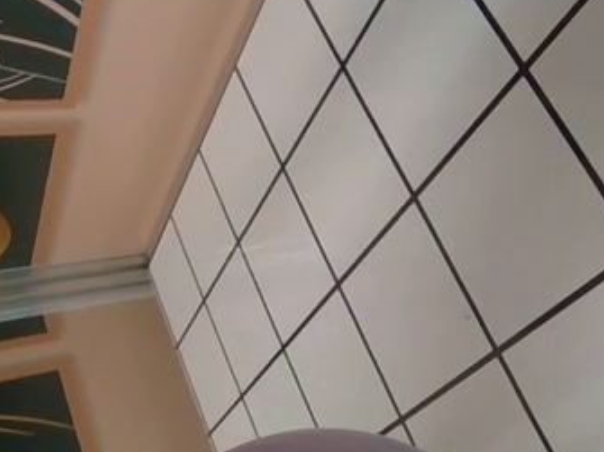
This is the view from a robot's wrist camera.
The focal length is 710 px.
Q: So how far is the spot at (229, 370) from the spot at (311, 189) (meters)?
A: 0.225 meters
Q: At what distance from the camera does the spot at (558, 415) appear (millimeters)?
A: 337 millimeters
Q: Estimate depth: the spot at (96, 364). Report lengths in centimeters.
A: 77.3 centimeters
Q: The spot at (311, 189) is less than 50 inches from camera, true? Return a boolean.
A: true
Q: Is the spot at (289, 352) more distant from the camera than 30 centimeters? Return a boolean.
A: true
